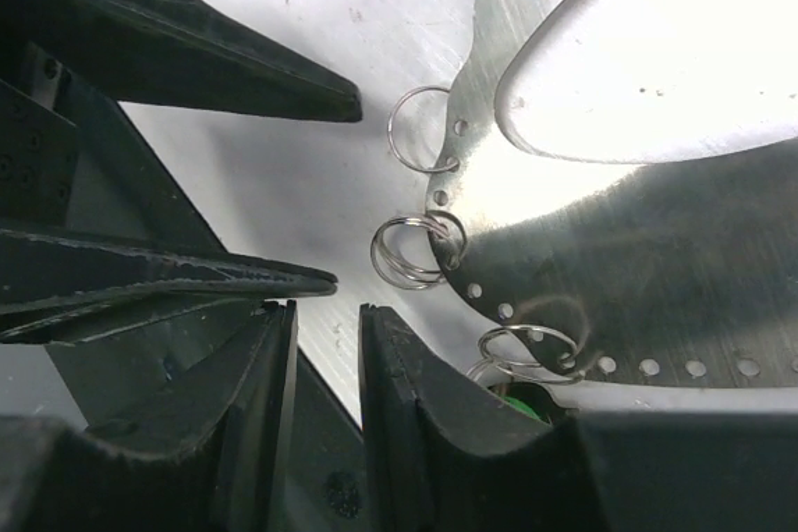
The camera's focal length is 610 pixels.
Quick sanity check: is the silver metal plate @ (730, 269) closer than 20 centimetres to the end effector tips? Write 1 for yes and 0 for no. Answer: 1
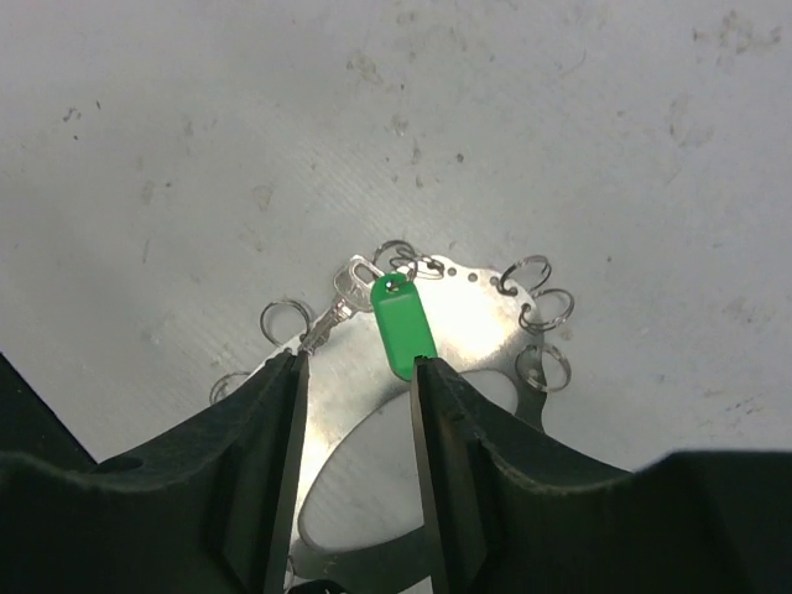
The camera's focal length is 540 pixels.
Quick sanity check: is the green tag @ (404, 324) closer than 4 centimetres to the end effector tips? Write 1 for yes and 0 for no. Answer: 0
